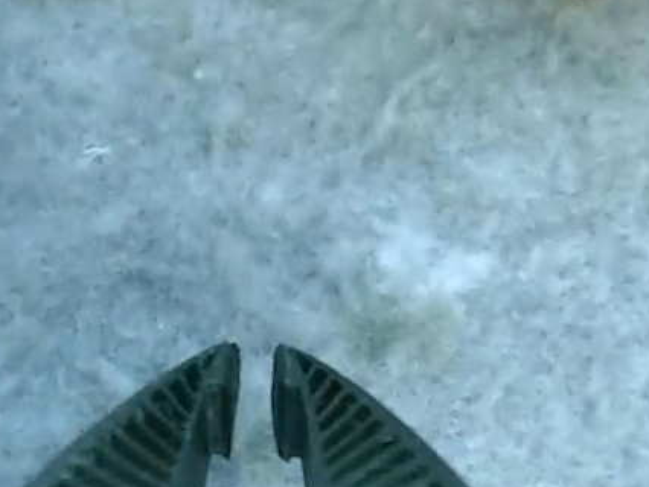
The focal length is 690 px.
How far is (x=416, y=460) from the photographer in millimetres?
98

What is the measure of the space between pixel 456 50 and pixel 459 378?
67 millimetres

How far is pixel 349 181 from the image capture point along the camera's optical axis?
0.459ft

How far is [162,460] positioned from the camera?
95 millimetres

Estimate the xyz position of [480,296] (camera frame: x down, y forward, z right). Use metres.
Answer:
(0.010, 0.138, 0.031)

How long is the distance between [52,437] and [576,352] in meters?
0.103

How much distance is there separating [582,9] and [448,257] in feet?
0.199

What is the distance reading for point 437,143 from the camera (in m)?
0.142

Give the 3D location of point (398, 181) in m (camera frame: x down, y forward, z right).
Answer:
(-0.013, 0.140, 0.015)

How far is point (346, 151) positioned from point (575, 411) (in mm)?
68

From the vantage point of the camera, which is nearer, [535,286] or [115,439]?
[115,439]

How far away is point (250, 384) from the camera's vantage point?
13.4 cm

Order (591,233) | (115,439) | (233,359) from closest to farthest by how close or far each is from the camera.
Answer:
(115,439), (233,359), (591,233)

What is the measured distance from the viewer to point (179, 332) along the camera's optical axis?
0.135 m

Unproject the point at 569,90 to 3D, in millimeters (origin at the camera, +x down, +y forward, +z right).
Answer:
(-32, 145, 51)

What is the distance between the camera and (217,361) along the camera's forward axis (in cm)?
11.6

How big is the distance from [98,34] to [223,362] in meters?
0.076

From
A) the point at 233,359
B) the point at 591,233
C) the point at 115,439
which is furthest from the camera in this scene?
the point at 591,233

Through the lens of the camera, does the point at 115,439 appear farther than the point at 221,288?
No

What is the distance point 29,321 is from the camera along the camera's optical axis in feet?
0.439

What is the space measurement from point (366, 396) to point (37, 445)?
6.7cm

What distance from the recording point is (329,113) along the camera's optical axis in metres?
0.142

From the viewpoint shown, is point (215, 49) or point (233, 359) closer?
point (233, 359)
